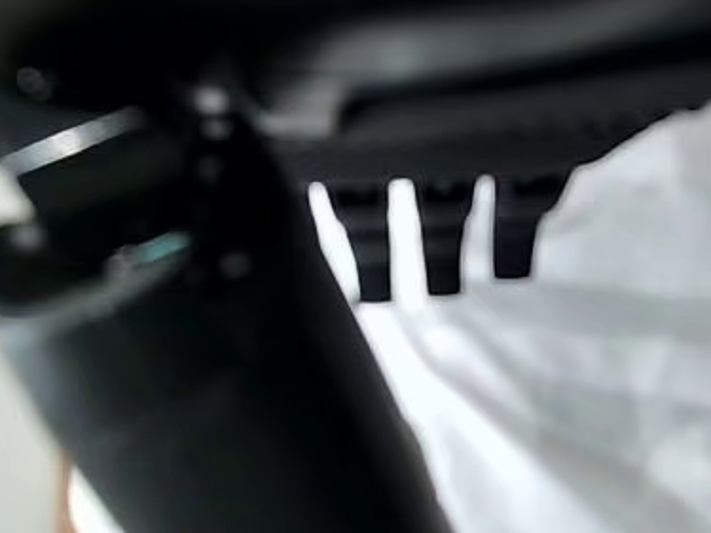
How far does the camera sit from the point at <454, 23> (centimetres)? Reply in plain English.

In camera coordinates, the point at <454, 23> has a depth of 5.0 cm.

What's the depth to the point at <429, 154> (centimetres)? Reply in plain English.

In camera coordinates, the point at <429, 154> has a depth of 7.3 cm.

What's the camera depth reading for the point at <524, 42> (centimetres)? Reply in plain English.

In camera coordinates, the point at <524, 42> has a depth of 5.1 cm.

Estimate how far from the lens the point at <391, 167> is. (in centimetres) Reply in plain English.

The point at <391, 167> appears at a camera distance of 7.9 cm.

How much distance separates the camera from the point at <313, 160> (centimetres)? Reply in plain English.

The point at <313, 160> sits 7.2 cm from the camera.

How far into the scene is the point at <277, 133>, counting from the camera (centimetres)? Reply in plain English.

Along the camera's viewing axis, the point at <277, 133> is 6.3 cm out.

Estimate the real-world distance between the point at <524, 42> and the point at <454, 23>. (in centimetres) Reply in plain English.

Going straight from the point at <524, 42> to the point at <454, 23> covers 0.7 cm.

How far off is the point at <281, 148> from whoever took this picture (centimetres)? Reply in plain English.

The point at <281, 148> appears at a camera distance of 6.5 cm.

